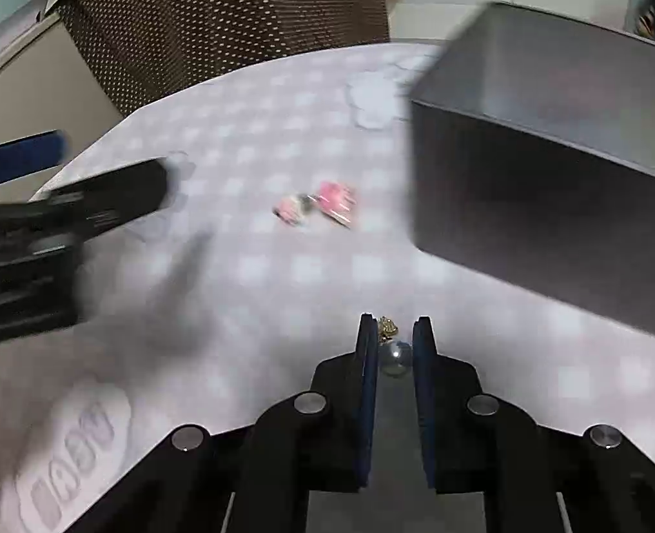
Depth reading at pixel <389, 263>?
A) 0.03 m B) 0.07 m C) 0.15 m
C) 0.15 m
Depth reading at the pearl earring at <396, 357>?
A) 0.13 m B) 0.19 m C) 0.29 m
A) 0.13 m
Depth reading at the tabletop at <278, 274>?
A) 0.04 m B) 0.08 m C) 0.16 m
C) 0.16 m
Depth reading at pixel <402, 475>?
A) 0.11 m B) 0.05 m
A) 0.11 m
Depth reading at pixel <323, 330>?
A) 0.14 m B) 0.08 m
A) 0.14 m
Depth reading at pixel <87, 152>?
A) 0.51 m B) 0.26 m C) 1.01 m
B) 0.26 m
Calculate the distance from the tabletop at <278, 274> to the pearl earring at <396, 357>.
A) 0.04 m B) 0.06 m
B) 0.06 m
